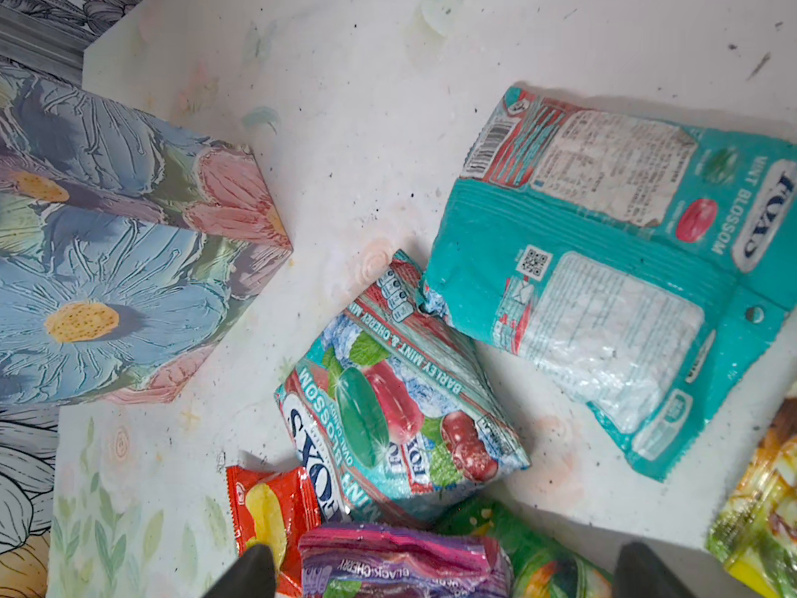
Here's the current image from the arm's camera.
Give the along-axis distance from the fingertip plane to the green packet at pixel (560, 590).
66 mm in the pointing direction.
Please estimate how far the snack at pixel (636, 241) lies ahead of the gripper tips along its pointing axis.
Roughly 114 mm.
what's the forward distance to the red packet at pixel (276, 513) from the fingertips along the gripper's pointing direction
That'd be 154 mm.
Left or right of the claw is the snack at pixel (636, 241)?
The answer is right.
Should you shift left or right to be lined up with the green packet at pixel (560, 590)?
Hmm, right.
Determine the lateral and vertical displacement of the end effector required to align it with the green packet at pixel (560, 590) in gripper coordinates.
It's 47 mm right and 107 mm down.
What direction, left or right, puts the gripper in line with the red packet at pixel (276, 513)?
Left, as far as I can tell.
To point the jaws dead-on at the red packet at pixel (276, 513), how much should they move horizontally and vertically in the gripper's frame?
Move 112 mm left and 170 mm down.
